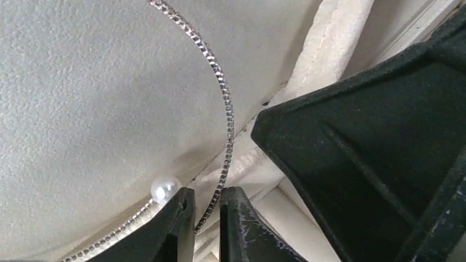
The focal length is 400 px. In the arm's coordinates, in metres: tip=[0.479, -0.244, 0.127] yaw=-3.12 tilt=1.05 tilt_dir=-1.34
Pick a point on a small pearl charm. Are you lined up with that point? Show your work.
Small pearl charm: pixel (166, 184)
Spot straight below the gripper: (220, 196)
Offset right in the image ≈ -0.016 m
Offset up in the image ≈ 0.004 m
Image right, in the arm's axes = (cos(yaw), sin(yaw)) = (cos(-3.12), sin(-3.12)) = (-1.000, -0.022)
Image up, in the arm's axes = (-sin(yaw), cos(yaw)) = (0.022, -1.000)
Move = offset right × image right + offset up × image up = -0.016 × (-1.000, -0.022) + 0.004 × (0.022, -1.000) = (0.016, -0.004) m
New position = tip + move = (0.479, -0.244) + (0.016, -0.004) = (0.495, -0.248) m
Length of the move = √(0.016² + (-0.004)²) = 0.016 m
Lined up (within 0.02 m)? 0.016 < 0.02, so yes
